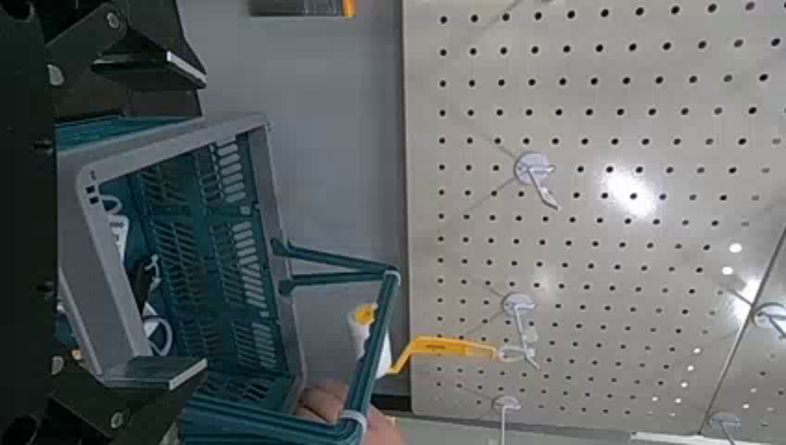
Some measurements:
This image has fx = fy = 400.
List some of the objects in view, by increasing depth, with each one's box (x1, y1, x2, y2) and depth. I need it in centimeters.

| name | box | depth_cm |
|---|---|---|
| white pegboard | [404, 0, 786, 434] | 41.3 |
| white pegboard hook | [513, 152, 560, 210] | 42.4 |
| white pegboard hook | [499, 293, 539, 371] | 49.6 |
| white pegboard hook | [708, 412, 742, 445] | 53.3 |
| white pegboard hook | [493, 395, 521, 445] | 56.8 |

